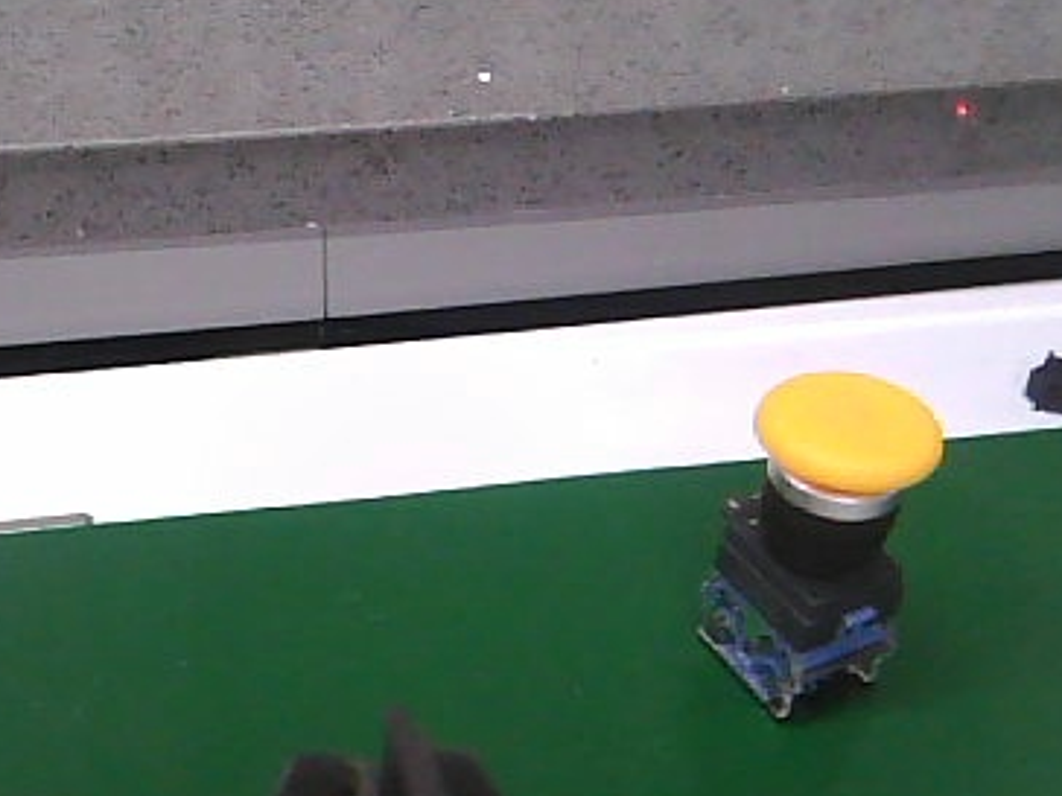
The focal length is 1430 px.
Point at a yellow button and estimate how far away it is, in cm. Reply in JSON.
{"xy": [850, 435], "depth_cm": 30.7}
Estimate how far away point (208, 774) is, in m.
0.330
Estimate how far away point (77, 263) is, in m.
0.537
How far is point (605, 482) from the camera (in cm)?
40.6
